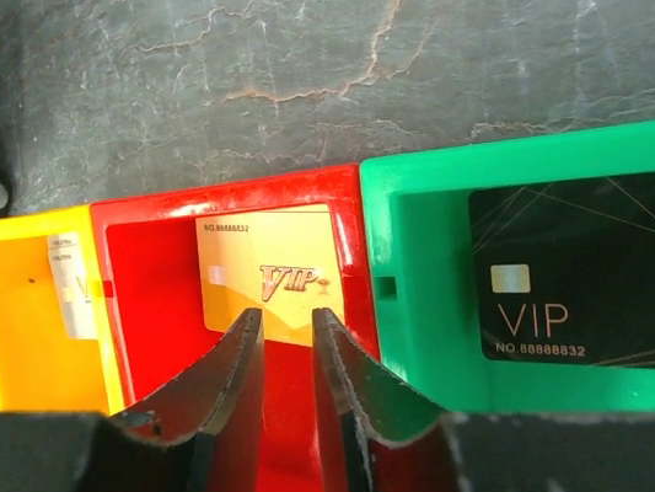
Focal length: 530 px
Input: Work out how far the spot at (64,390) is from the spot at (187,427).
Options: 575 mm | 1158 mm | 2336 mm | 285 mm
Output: 285 mm
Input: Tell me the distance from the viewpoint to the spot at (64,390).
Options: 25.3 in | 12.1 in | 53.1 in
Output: 12.1 in
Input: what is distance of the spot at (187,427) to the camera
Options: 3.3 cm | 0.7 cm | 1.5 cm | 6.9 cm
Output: 6.9 cm
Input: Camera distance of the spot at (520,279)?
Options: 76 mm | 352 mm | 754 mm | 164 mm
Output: 164 mm
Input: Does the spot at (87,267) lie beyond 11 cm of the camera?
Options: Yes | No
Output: Yes
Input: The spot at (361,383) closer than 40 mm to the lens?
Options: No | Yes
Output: No
